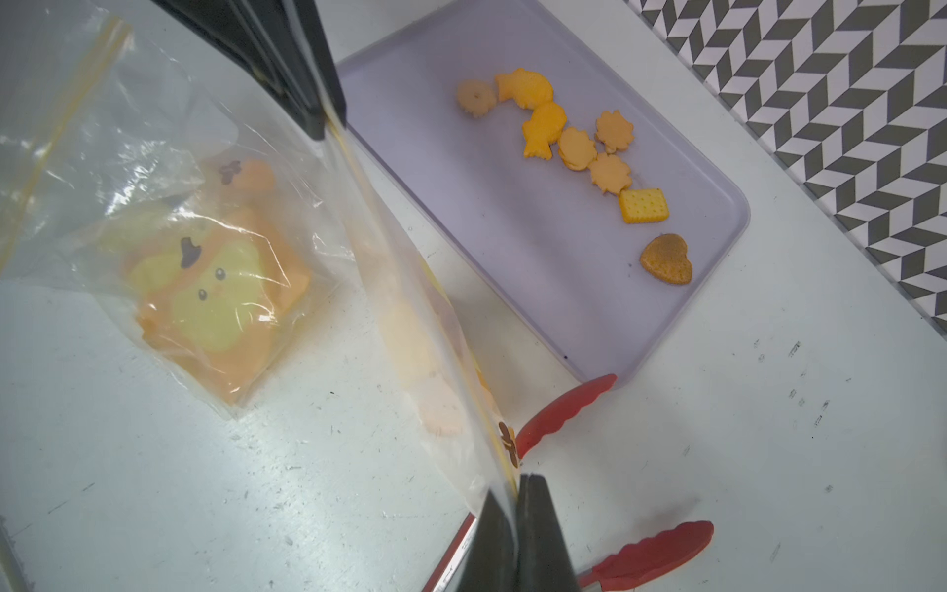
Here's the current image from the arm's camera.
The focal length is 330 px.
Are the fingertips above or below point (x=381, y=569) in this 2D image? above
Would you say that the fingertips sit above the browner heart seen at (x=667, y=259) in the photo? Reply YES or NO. NO
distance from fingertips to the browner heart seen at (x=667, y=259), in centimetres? 29.1 centimetres
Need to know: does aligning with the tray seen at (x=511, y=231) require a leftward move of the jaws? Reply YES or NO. NO
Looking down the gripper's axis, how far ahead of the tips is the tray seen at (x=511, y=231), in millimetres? 244 millimetres
